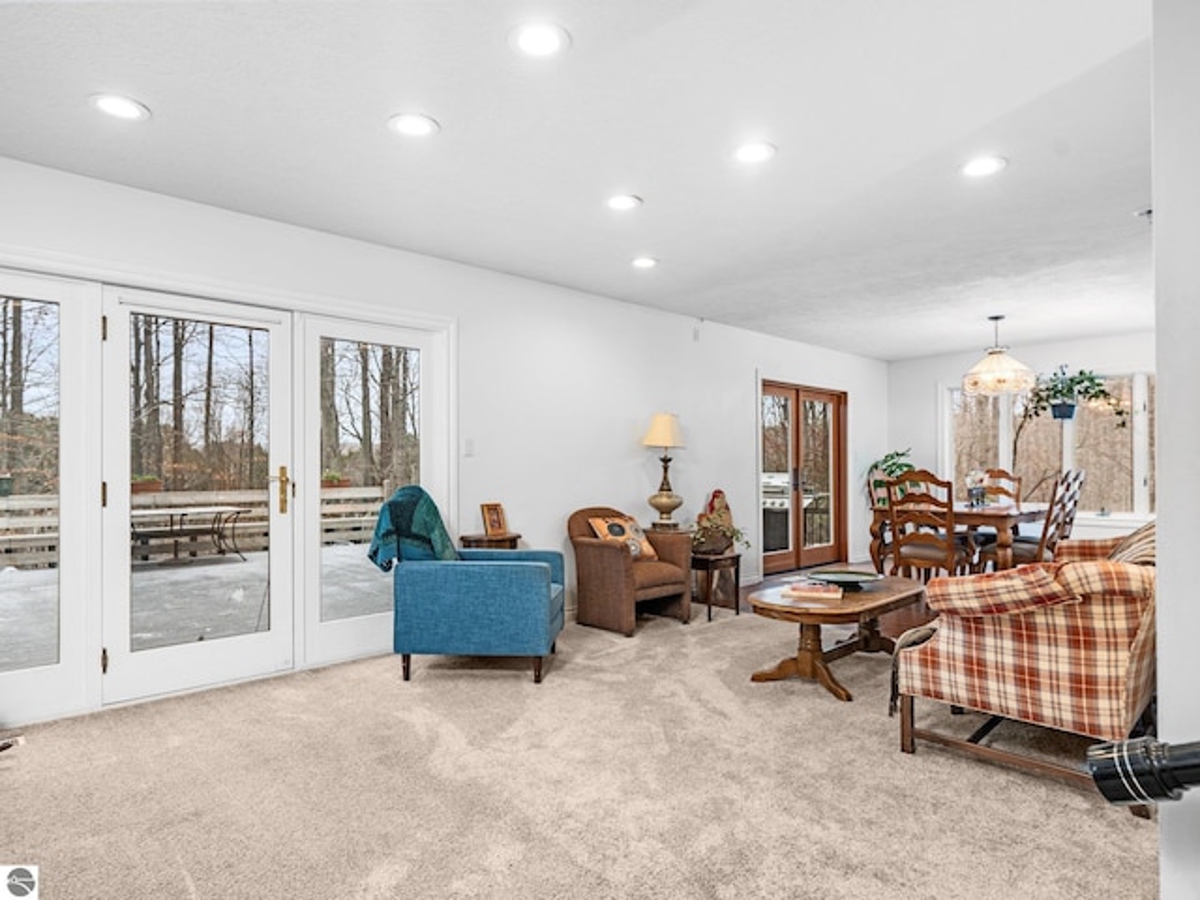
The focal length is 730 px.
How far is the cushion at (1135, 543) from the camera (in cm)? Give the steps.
Edges: (1109, 557), (1155, 557)
Actual size ≈ 16.9 cm
Apparent size = 1155 − 1109 = 46 px
Depth = focal length × actual size / apparent size = 730 × 16.9 / 46 = 268.2 cm
